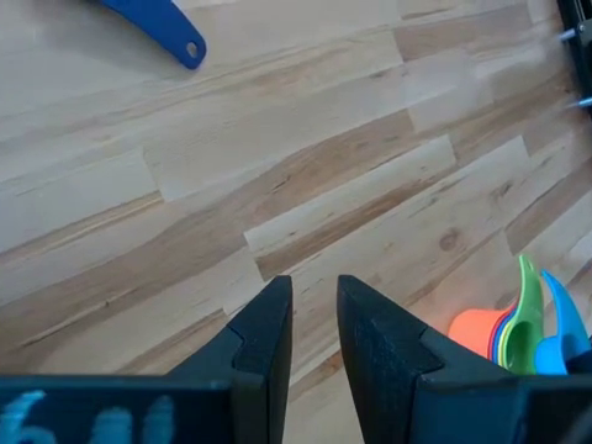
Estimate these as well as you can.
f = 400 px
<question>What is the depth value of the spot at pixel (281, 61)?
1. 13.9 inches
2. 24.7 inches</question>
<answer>1</answer>
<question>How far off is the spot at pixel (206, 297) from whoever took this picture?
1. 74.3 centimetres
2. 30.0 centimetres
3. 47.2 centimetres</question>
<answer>2</answer>
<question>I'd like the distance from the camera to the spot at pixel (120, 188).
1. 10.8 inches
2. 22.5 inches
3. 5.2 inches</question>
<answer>1</answer>
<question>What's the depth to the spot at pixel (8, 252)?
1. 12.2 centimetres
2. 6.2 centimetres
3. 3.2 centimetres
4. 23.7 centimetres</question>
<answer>4</answer>
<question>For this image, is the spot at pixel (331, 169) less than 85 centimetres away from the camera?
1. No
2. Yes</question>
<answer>2</answer>
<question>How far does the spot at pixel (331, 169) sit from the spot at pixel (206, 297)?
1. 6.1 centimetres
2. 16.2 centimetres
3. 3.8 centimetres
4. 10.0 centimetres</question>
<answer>2</answer>
